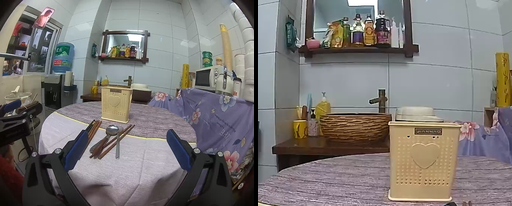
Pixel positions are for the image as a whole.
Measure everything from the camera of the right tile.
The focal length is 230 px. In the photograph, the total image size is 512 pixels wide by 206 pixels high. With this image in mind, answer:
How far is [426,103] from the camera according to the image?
151.8cm

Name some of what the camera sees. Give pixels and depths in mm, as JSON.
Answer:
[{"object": "cream perforated utensil holder", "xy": [423, 161], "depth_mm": 426}]

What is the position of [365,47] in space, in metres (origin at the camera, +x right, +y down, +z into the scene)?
(-0.117, -0.350, 1.407)

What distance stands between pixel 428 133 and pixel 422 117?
592 mm

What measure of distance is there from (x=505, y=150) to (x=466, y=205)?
2.684ft

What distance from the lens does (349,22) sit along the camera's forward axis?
57.92 inches

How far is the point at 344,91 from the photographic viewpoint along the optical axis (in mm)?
1480

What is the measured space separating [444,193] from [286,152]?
812 mm

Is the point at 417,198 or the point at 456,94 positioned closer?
the point at 417,198

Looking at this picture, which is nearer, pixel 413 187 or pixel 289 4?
pixel 413 187

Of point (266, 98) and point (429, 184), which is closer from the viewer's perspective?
point (429, 184)

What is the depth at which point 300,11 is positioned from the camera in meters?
1.437

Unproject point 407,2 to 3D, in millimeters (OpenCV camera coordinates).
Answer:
(173, -704, 1490)

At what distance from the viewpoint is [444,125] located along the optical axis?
1.385 ft

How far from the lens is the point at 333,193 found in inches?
17.81

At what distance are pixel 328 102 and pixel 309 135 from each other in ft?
0.807

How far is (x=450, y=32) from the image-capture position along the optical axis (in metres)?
1.539

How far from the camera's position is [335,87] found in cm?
147.6
